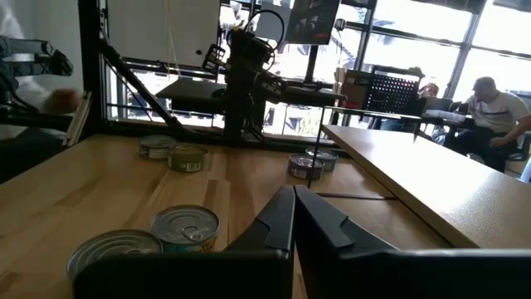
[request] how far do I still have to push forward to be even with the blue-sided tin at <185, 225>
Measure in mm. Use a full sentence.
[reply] Along the gripper's pointing direction, the blue-sided tin at <185, 225> lies ahead of the fingertips by 188 mm.
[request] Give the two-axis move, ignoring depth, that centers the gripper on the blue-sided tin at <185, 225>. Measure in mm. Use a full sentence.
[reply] To face the blue-sided tin at <185, 225> head-on, the hand should translate 118 mm left and 152 mm down.
